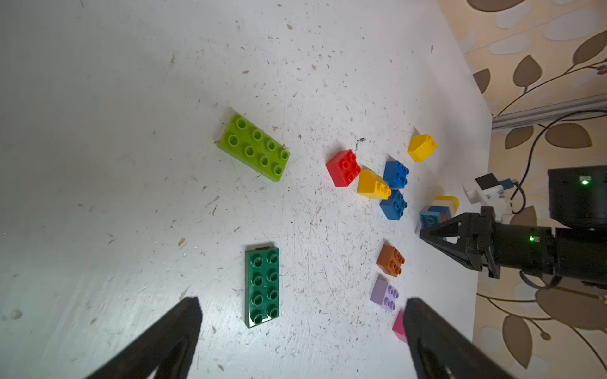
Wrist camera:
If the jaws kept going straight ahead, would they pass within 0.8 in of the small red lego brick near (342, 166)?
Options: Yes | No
No
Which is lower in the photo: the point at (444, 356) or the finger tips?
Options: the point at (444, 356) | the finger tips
the point at (444, 356)
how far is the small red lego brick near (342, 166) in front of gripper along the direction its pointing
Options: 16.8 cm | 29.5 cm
16.8 cm
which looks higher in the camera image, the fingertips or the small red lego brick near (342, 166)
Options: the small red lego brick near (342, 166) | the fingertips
the small red lego brick near (342, 166)
